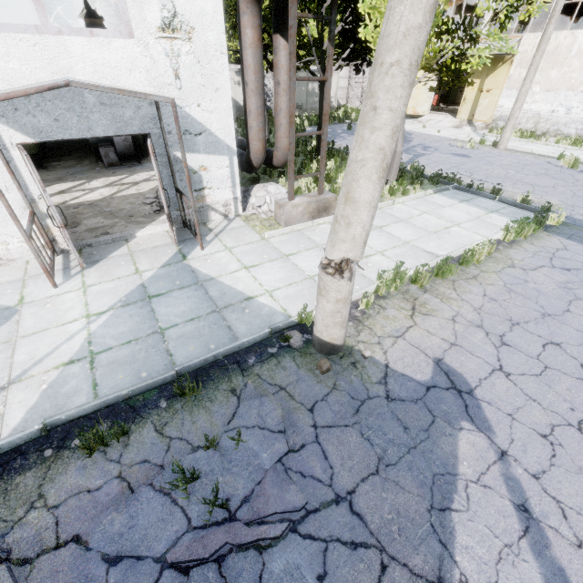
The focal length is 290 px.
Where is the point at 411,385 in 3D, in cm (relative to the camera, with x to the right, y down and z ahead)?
(165, 130, 401)

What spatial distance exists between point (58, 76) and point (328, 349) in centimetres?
684

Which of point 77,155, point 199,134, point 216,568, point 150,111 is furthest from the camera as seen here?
point 77,155

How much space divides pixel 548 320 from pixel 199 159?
810 centimetres

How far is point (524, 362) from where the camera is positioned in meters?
4.36

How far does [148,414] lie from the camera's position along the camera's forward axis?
11.9 ft

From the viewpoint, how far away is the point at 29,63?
5051mm

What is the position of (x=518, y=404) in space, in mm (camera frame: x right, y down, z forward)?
(2970, 1470, 3809)

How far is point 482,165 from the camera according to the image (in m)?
13.5

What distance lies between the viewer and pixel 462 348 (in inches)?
180

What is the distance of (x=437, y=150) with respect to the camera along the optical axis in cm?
1588

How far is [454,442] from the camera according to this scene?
11.2 ft

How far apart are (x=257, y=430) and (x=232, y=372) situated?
978 millimetres

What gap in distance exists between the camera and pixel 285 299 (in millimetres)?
5496

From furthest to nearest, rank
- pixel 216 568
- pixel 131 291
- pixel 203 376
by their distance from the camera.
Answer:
1. pixel 131 291
2. pixel 203 376
3. pixel 216 568

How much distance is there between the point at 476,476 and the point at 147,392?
4040mm

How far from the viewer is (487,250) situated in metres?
6.87

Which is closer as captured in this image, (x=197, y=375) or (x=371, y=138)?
(x=371, y=138)

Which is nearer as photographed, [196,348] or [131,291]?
[196,348]

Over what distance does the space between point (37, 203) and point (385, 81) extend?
7.06 meters

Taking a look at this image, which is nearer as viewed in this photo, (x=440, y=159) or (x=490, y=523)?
(x=490, y=523)

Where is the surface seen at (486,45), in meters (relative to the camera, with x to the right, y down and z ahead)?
(13.24, -16.69, 19.75)

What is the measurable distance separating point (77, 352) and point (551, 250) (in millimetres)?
10111
